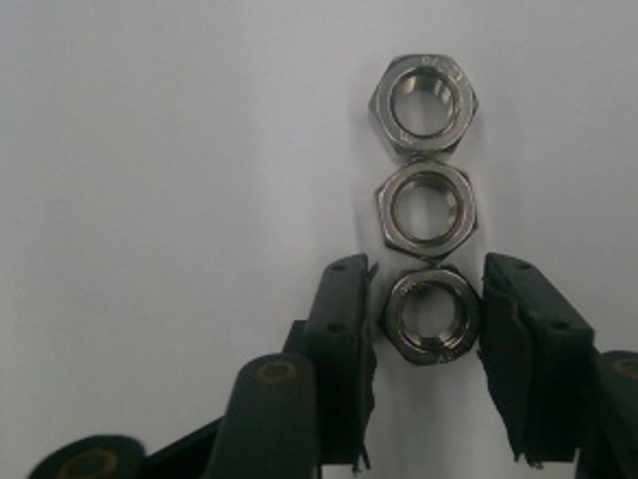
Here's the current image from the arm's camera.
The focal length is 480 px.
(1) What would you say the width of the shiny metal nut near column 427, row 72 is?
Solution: 0.02 m
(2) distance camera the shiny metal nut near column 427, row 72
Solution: 0.10 m
